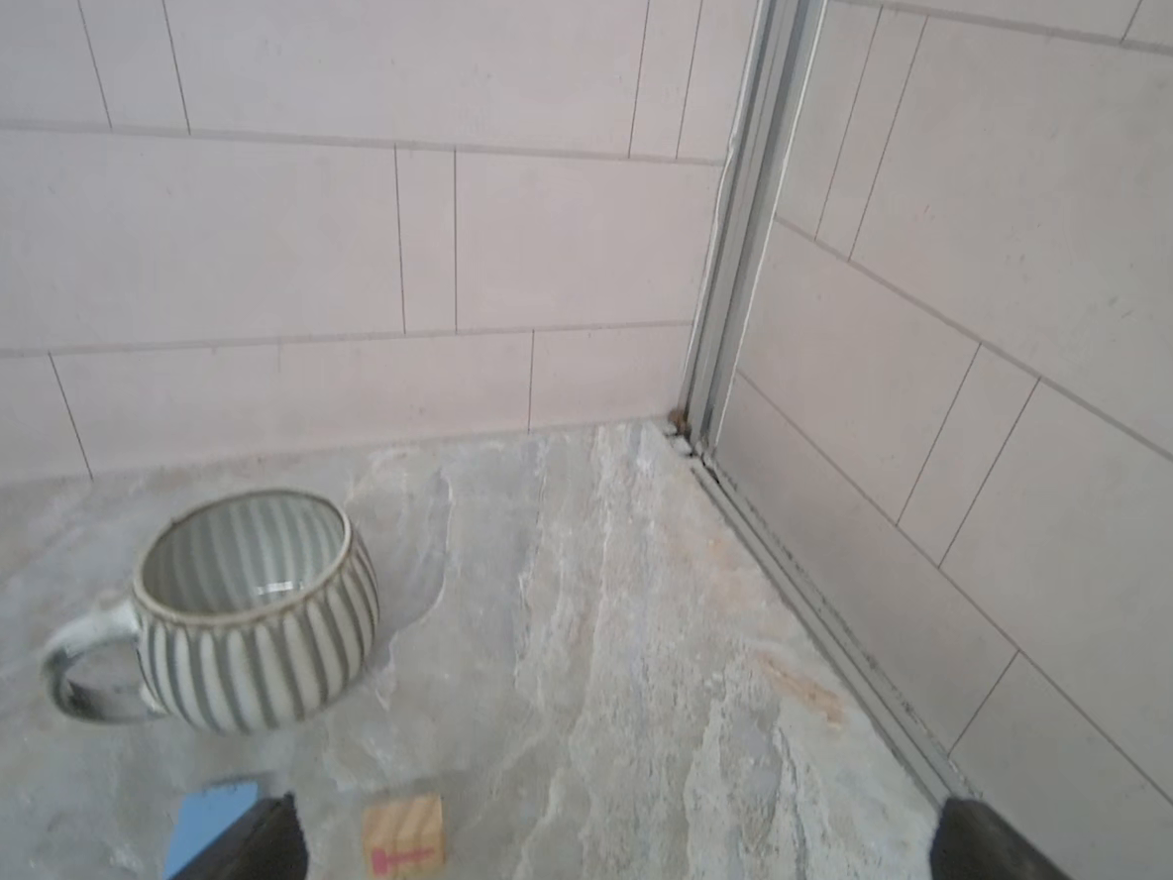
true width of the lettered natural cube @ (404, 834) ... 3.0cm
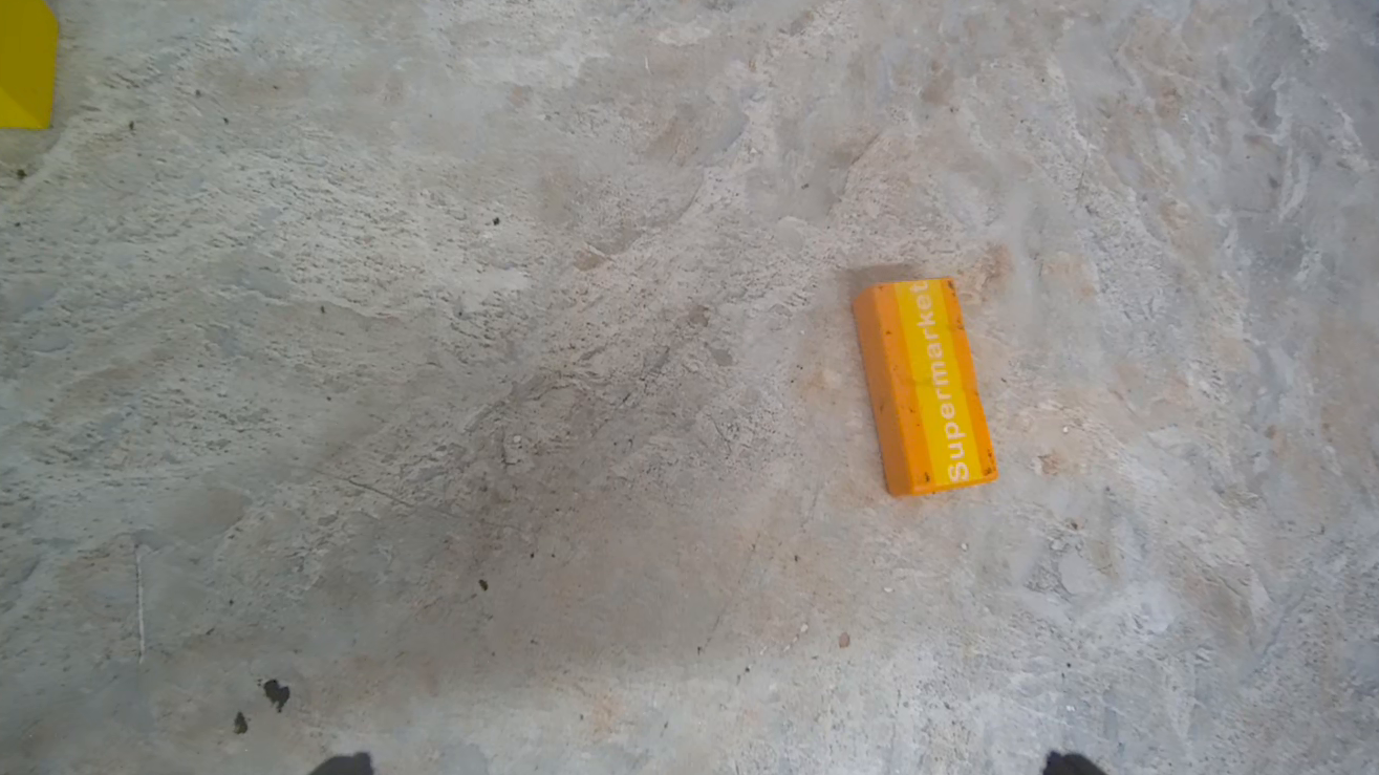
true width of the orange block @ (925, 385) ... 3.1cm
